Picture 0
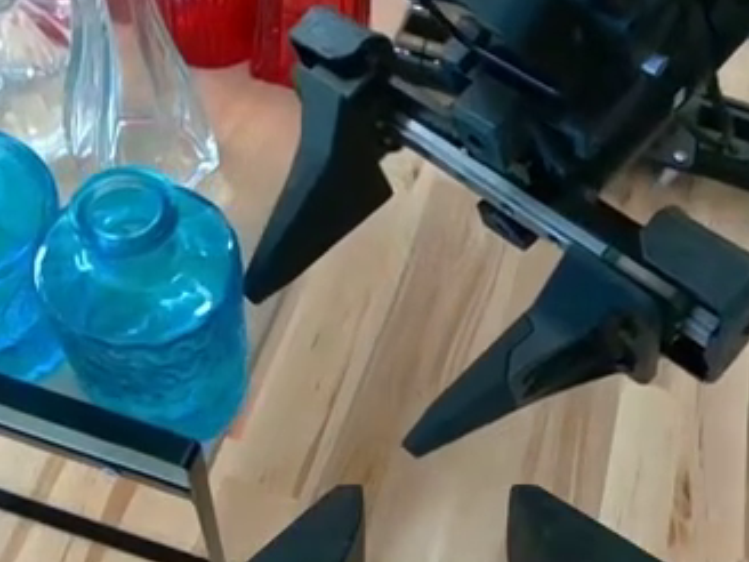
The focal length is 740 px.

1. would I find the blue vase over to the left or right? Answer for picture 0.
Left
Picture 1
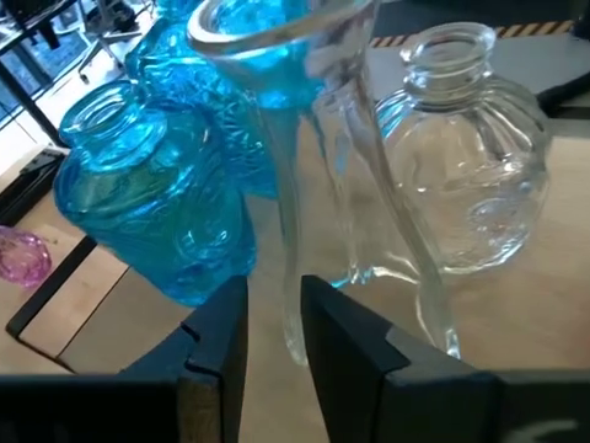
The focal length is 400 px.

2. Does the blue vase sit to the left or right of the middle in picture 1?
Left
